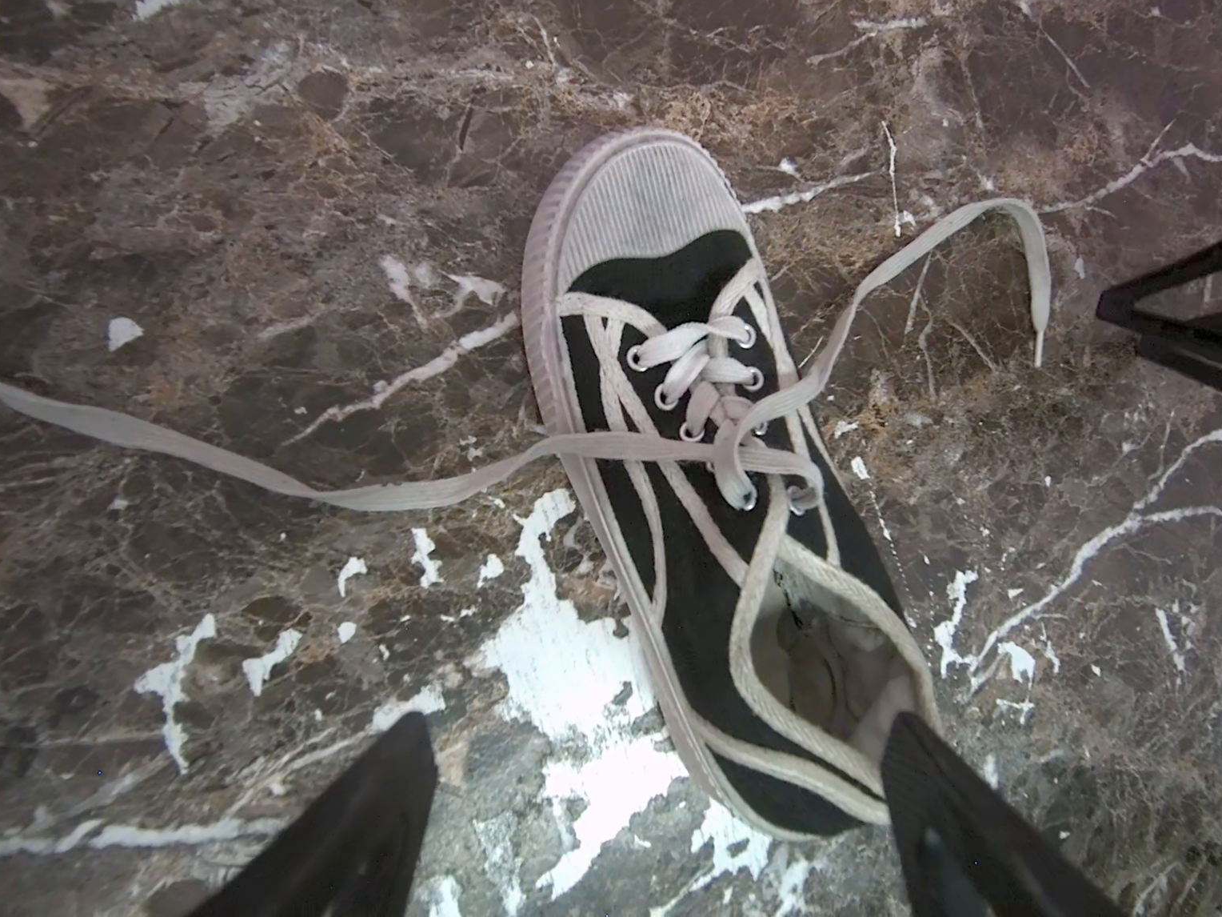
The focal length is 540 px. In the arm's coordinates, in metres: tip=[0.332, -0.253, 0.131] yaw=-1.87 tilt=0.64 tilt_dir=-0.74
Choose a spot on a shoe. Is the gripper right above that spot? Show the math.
Shoe: pixel (730, 545)
Spot straight below the gripper: (549, 609)
Offset right in the picture ~ 0.042 m
Offset up in the picture ~ 0.027 m
Picture right, in the arm's axes = (cos(yaw), sin(yaw)) = (cos(-1.87), sin(-1.87)) = (-0.295, -0.956)
Picture up, in the arm's axes = (-sin(yaw), cos(yaw)) = (0.956, -0.295)
Move = offset right * picture right + offset up * picture up = 0.042 * (-0.295, -0.956) + 0.027 * (0.956, -0.295) = (0.013, -0.048) m
Target = tip + move = (0.332, -0.253) + (0.013, -0.048) = (0.345, -0.301) m
Length of the move = sqrt(0.013**2 + (-0.048)**2) = 0.050 m
Lined up (within 0.02 m)? 0.050 >= 0.02, so no
